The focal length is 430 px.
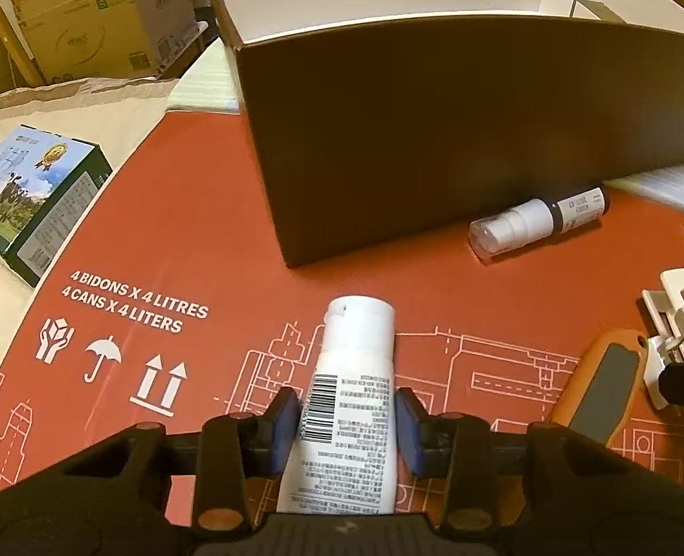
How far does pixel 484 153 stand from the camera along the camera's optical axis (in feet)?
0.57

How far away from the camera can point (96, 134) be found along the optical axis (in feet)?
2.37

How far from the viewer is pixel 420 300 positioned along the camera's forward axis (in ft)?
0.64

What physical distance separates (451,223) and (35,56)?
123.5 cm

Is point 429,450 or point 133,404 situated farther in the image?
point 133,404

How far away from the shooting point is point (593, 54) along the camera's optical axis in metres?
0.14

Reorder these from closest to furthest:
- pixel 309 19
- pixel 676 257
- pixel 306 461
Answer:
pixel 306 461 → pixel 676 257 → pixel 309 19

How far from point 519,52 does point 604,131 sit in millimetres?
92

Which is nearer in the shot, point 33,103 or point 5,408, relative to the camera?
point 5,408

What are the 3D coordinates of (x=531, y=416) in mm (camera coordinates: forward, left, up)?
(163, -81, -59)

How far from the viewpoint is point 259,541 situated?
0.05m

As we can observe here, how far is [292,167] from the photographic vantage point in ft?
0.50

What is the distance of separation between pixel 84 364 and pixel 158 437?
4.86 inches

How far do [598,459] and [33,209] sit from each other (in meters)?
0.60

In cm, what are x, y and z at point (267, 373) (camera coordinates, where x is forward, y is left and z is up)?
(17.7, 3.2, -4.0)

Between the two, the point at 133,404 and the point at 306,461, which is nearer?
the point at 306,461

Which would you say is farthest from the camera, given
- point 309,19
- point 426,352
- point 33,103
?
point 33,103

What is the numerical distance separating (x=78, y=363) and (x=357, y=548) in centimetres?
18.2

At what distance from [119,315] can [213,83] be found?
19.9 cm

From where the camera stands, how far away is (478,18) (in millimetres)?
115

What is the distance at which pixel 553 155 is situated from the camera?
0.19 m

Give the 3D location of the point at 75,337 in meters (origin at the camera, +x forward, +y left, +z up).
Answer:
(0.187, 0.137, -0.029)

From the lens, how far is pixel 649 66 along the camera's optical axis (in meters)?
0.15
